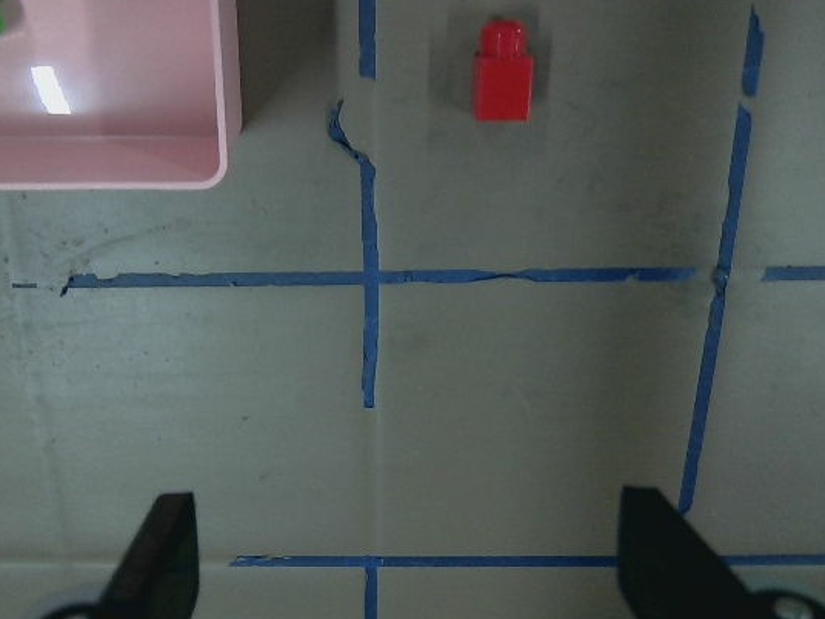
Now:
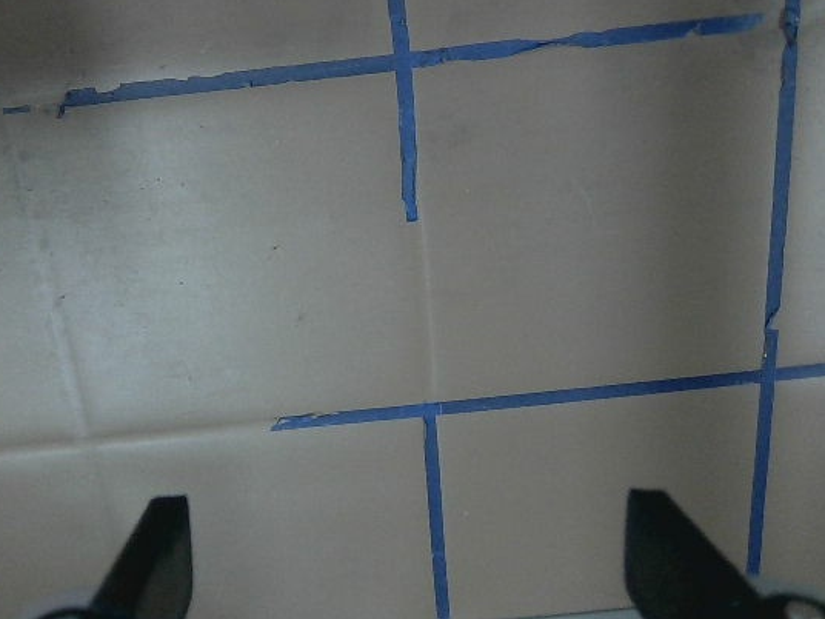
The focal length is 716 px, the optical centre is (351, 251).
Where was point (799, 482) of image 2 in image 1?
out of view
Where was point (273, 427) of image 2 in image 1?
[231, 563]
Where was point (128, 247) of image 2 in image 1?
[114, 406]
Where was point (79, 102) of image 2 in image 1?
[81, 285]
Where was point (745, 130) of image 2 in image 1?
[672, 361]
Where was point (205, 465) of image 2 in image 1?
hidden
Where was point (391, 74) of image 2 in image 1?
[361, 287]
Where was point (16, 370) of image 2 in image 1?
[6, 496]
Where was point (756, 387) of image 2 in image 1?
hidden
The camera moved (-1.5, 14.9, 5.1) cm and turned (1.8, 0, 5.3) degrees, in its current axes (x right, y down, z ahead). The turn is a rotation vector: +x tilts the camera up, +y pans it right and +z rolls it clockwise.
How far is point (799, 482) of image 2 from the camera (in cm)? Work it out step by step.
In image 1: out of view, so can't triangulate
Depth by eye ≈ 52.6 cm
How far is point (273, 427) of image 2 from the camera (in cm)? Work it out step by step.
In image 1: (231, 563)
Lens distortion: small
Corrected for the turn = (231, 563) rotated by (-1.8, 0, -5.3) degrees = (260, 600)
Parallax in y = 600 - 427 = 173 px
Pixels from centre = 600 - 251 = 349 px
Depth = (focal length × move down - pixels from centre × move ahead) / parallax = (716 × 14.9 - 349 × 5.1) / 173 = (10668.4 - 1779.9) / 173 = 8888.5 / 173 = 51.4 cm
